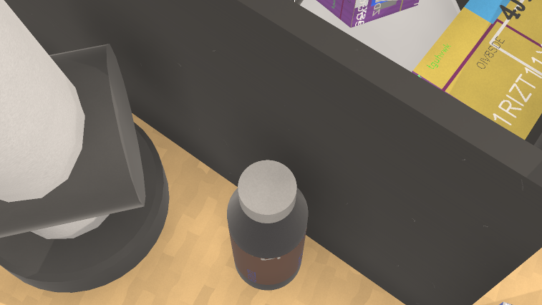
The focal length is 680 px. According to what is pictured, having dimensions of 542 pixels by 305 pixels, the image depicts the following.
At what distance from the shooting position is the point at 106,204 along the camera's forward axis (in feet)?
1.201

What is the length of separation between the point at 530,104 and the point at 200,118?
7.52 inches

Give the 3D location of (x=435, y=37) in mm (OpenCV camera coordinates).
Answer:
(124, -86, 508)

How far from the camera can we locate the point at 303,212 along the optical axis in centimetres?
37.2

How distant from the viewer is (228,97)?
1.193ft

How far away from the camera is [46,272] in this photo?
0.418 meters

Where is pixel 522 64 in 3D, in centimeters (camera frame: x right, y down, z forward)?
(13.0, -4.6, 34.9)

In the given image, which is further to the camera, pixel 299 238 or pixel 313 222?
pixel 313 222

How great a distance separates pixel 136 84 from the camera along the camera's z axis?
44.6 cm

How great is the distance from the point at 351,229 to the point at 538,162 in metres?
0.166

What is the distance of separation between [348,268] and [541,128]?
180mm

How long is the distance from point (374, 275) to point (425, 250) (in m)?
0.090

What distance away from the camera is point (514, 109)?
334 millimetres

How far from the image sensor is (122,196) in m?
0.364

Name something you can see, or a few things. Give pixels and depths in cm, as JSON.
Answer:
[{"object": "bottle", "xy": [267, 225], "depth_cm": 35.5}]

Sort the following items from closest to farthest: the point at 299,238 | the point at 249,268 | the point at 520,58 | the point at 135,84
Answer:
the point at 520,58, the point at 299,238, the point at 249,268, the point at 135,84

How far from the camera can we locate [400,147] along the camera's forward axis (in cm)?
28.5
